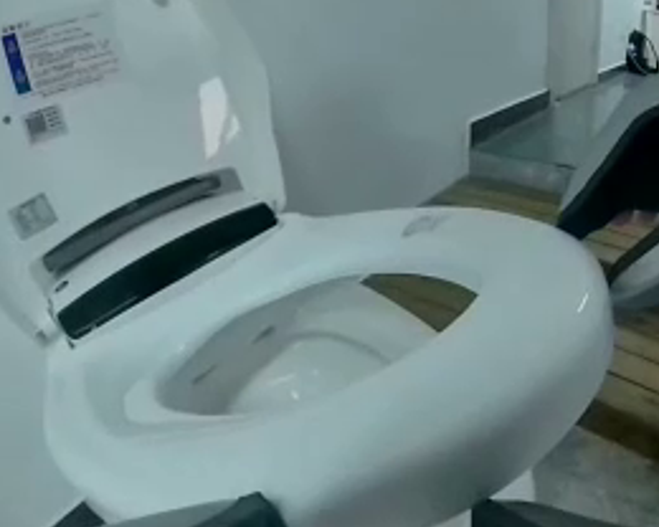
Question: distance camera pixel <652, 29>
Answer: 3292 millimeters

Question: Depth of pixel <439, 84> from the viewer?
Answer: 1087 millimeters

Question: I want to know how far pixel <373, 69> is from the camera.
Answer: 894 millimeters

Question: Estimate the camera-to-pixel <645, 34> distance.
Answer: 3202 millimeters

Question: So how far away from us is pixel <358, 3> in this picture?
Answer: 800 millimeters

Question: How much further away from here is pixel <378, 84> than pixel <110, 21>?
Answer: 484 millimeters

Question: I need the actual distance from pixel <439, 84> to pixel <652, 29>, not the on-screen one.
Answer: 4628 millimeters

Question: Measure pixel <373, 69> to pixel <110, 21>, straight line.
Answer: 620 millimeters

